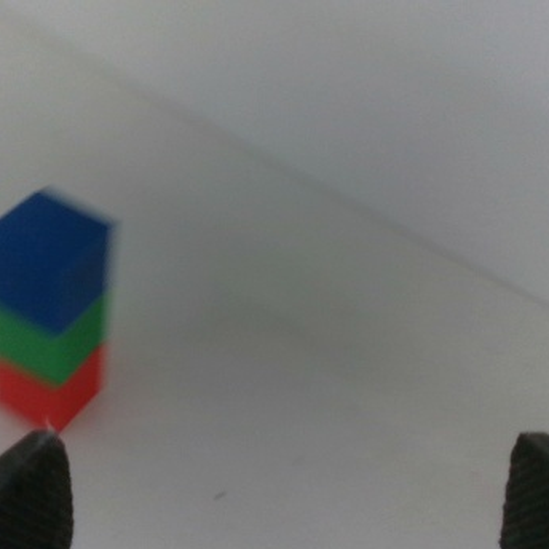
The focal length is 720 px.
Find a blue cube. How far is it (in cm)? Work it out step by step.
Pixel: (47, 240)
Opposite edges: (16, 312), (72, 208)
Apparent size = √((72 − 16)² + (312 − 208)²) = 118 px
Actual size ≈ 6.5 cm
Distance = focal length × actual size / apparent size = 720 × 6.5 / 118 = 39.7 cm
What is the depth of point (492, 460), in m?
0.53
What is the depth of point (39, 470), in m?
0.10
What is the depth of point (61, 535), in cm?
11.2
